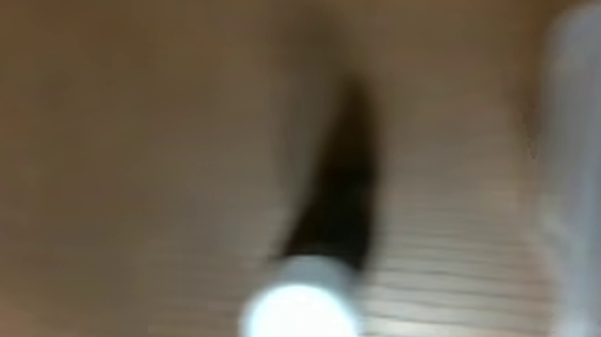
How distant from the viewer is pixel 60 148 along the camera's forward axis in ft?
0.94

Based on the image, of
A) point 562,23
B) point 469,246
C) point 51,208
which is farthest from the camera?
point 51,208

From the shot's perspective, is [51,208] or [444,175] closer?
[444,175]

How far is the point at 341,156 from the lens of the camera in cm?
26.9

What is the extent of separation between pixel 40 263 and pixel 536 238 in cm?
22.9

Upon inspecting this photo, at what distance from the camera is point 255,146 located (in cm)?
27.4

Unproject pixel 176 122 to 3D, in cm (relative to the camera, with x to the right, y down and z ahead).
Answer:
(-5.3, -2.0, 27.7)

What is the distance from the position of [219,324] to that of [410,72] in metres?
0.15

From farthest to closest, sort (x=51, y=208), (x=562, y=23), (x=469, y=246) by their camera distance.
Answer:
1. (x=51, y=208)
2. (x=469, y=246)
3. (x=562, y=23)

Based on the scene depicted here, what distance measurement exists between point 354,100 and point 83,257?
0.476ft

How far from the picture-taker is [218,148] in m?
0.28

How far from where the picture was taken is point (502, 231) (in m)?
0.27

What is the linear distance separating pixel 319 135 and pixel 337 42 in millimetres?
41

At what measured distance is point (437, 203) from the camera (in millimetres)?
267

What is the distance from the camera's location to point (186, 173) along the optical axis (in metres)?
0.28

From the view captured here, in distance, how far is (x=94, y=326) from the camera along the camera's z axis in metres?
0.30

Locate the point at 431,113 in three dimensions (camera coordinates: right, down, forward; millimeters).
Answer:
(57, -24, 259)

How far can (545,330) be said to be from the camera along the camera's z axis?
0.894ft

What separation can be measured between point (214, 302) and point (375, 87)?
0.12m

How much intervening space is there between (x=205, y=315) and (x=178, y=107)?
9.8cm

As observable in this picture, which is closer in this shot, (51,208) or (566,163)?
(566,163)

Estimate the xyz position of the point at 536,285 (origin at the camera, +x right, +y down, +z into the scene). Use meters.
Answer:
(0.109, 0.054, 0.269)

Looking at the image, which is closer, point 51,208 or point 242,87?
point 242,87
